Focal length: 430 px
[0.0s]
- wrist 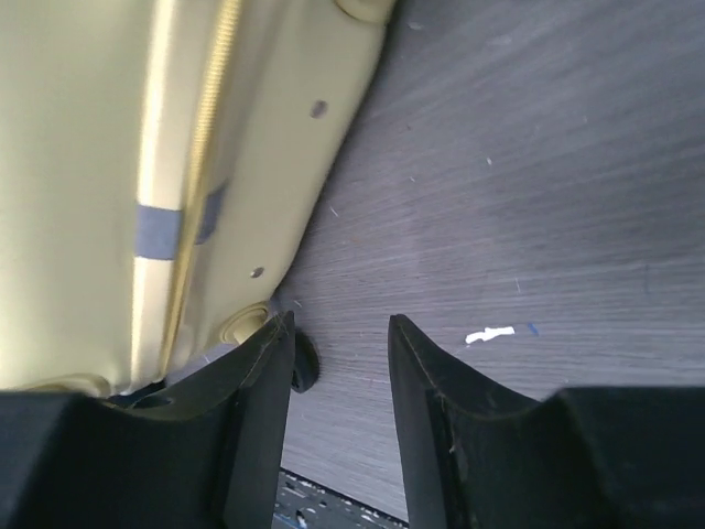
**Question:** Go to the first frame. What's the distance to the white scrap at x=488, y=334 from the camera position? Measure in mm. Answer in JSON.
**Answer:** {"answer_mm": 236}

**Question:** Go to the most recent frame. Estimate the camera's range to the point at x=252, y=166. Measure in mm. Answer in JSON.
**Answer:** {"answer_mm": 213}

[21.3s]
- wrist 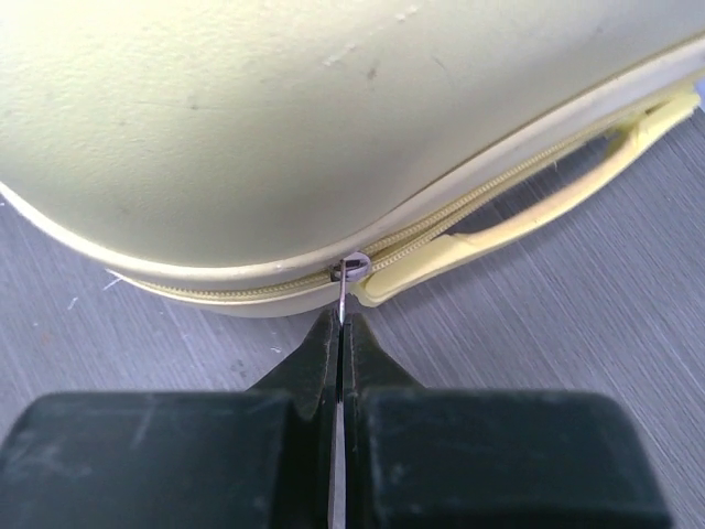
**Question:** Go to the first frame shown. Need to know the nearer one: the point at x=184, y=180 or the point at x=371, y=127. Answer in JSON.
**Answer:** {"answer": "point at x=184, y=180"}

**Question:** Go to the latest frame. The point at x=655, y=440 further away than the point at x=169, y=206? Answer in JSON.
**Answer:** {"answer": true}

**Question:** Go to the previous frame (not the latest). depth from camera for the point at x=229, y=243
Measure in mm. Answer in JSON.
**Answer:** {"answer_mm": 247}

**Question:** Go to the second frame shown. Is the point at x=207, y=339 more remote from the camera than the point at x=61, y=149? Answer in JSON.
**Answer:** {"answer": true}

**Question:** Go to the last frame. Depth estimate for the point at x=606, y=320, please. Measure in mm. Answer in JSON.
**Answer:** {"answer_mm": 284}

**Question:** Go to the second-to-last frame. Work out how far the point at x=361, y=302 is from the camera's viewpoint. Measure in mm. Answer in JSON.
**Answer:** {"answer_mm": 305}

